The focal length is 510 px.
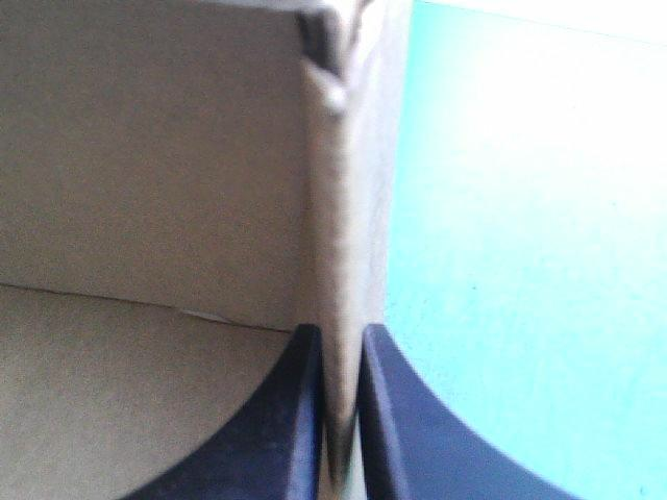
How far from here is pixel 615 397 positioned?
0.831 ft

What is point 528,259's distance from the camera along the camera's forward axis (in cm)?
30.4

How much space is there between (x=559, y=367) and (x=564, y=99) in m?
0.233

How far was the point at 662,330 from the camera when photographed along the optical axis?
0.278 meters

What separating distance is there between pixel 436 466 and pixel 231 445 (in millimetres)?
28

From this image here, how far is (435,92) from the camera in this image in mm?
404

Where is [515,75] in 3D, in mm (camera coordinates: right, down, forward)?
(150, -123, 424)

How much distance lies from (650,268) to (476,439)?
0.283m

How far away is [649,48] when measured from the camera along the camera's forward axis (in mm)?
459

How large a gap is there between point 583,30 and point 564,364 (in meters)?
0.345

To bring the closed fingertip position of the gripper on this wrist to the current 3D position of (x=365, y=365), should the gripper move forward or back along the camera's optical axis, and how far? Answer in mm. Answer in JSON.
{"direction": "back", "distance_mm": 23}

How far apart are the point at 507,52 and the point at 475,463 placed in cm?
43.8

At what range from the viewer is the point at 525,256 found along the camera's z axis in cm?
30.5

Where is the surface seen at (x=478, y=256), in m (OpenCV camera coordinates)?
(0.086, 0.018, 0.303)

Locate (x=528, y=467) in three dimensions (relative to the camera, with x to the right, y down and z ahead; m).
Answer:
(0.088, 0.108, 0.232)

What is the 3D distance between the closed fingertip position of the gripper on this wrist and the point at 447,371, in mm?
152

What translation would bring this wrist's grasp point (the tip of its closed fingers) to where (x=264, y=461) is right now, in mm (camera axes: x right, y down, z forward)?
(-10, -1, -55)

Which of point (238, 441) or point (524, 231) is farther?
point (524, 231)

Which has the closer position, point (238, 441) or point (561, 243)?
point (238, 441)

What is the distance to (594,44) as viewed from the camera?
462 mm

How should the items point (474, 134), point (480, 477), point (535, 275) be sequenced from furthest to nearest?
point (474, 134) → point (535, 275) → point (480, 477)

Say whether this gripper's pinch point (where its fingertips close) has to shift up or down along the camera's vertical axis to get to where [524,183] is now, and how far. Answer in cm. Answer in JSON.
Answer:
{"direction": "up", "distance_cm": 6.0}

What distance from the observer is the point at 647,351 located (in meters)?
0.270

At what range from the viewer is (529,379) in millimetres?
257

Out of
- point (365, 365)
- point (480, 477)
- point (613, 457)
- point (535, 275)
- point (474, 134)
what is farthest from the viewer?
point (474, 134)

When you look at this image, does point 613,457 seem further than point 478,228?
No

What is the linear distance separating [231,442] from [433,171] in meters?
0.294
